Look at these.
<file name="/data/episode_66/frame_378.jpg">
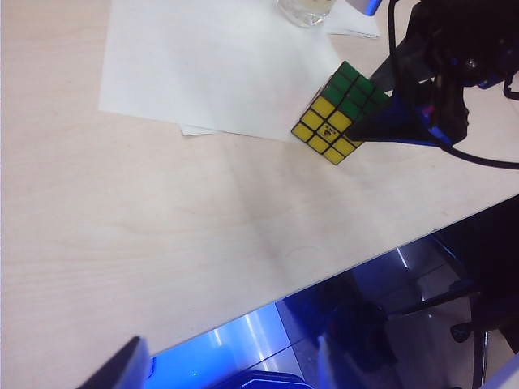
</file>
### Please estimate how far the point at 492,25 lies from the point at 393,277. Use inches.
46.0

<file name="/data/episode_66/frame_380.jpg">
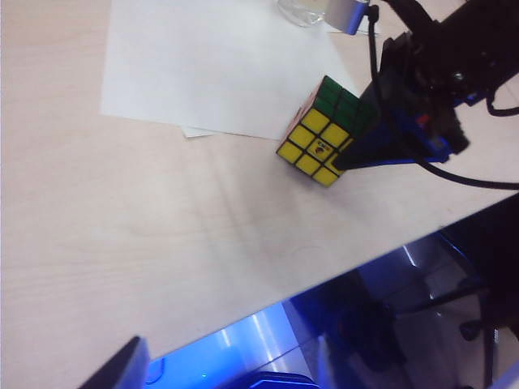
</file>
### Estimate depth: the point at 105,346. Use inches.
9.2

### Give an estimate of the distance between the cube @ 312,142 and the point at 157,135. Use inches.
5.1

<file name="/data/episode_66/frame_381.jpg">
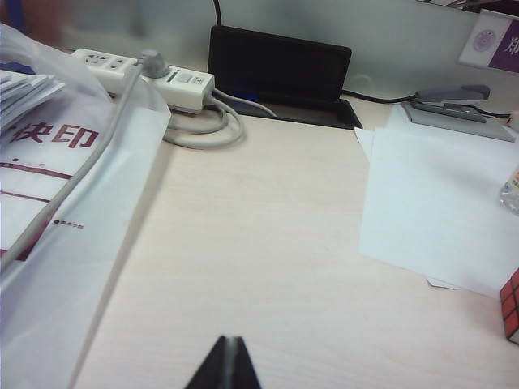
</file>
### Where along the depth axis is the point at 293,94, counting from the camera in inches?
24.6

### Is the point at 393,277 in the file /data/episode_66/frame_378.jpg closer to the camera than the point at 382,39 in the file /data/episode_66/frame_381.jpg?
No.

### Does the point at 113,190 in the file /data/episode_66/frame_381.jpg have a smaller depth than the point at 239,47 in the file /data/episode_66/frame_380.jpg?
Yes.

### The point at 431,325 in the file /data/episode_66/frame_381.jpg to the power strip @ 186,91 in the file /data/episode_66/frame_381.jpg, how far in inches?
14.9

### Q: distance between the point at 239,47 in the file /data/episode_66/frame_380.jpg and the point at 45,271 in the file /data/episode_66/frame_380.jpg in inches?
10.5

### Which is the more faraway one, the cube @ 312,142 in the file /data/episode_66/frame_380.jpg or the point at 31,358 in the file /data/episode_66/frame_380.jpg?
cube @ 312,142 in the file /data/episode_66/frame_380.jpg

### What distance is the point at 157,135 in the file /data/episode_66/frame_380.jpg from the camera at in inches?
11.9

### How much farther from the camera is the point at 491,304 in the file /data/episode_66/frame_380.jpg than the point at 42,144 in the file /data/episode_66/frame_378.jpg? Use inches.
24.6

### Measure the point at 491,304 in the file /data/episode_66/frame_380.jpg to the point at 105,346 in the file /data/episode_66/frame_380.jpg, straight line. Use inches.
36.7

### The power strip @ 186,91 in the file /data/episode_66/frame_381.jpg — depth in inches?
18.6

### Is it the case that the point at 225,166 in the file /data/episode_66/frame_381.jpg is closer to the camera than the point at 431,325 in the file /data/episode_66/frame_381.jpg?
No.

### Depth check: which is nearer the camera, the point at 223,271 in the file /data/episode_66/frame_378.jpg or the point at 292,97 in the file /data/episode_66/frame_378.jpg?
point at 223,271 in the file /data/episode_66/frame_378.jpg

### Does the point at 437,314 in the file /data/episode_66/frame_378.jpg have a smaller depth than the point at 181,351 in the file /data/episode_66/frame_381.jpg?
No.

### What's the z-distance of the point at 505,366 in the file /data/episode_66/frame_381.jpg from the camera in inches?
10.9

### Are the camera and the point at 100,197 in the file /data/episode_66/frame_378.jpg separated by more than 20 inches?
No.

